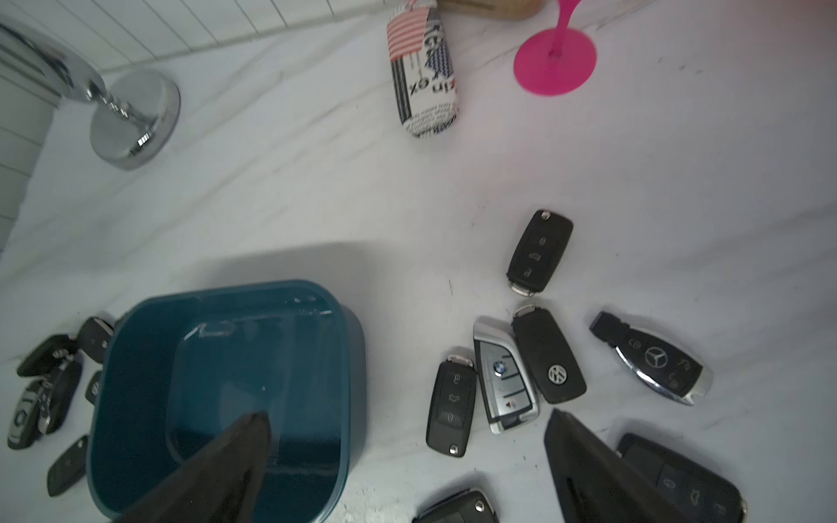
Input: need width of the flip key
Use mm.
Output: 33mm
